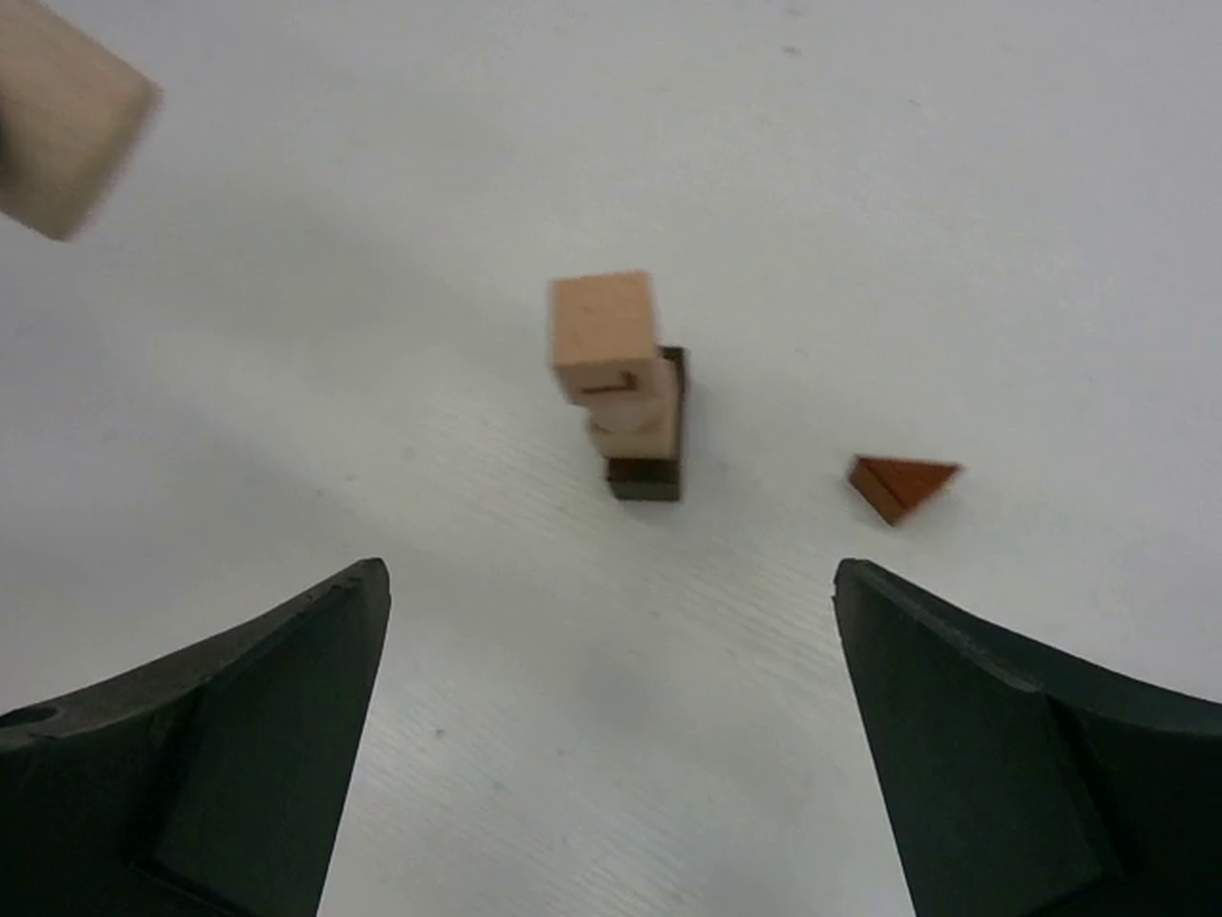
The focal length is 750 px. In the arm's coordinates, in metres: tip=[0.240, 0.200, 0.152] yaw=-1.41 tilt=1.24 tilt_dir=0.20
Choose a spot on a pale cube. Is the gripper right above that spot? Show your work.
Pale cube: at (606, 331)
Where the gripper would land: (677, 655)
Gap right in the image ≈ -0.009 m
Gap up in the image ≈ 0.075 m
Image right, in the arm's axes = (cos(yaw), sin(yaw)) = (cos(-1.41), sin(-1.41)) = (0.160, -0.987)
Image up, in the arm's axes = (-sin(yaw), cos(yaw)) = (0.987, 0.160)
Move = gap right · image right + gap up · image up = -0.009 · (0.160, -0.987) + 0.075 · (0.987, 0.160) = (0.073, 0.021) m
Target = tip + move = (0.240, 0.200) + (0.073, 0.021) = (0.313, 0.221) m
Length of the move = √(0.073² + 0.021²) = 0.076 m
Lined up (within 0.02 m)? 0.076 ≥ 0.02, so no
